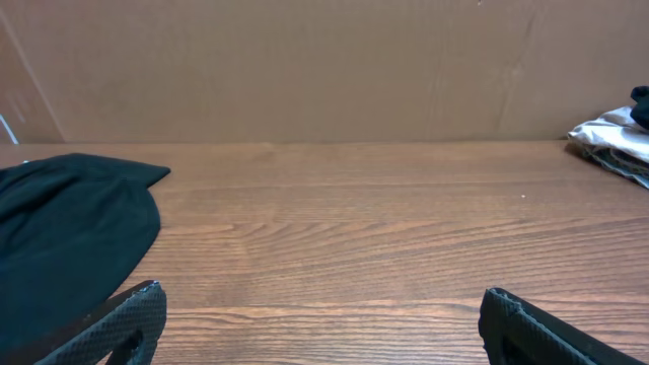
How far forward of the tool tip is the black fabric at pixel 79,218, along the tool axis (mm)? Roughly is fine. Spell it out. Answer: two hundred forty-seven millimetres
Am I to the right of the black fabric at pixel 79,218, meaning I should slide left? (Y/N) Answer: Y
